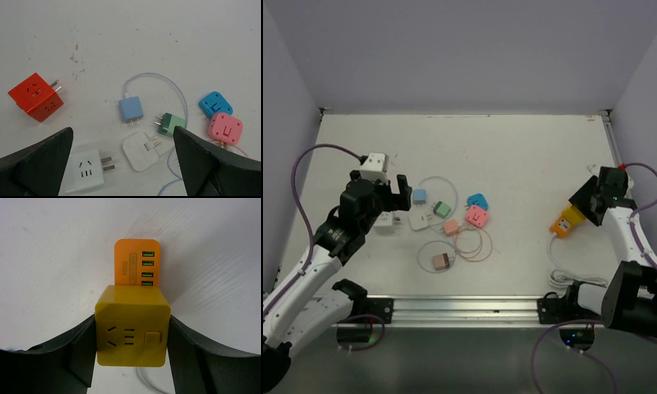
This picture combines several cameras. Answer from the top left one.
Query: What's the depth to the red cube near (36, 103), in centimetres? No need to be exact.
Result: 29 cm.
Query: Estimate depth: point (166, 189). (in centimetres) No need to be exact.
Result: 31 cm.
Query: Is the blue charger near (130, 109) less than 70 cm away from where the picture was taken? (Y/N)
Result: Y.
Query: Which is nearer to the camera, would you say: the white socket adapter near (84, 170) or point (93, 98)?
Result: The white socket adapter near (84, 170).
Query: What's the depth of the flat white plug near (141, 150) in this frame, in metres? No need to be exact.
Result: 0.32 m.
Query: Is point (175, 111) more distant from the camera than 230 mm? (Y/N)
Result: Y.
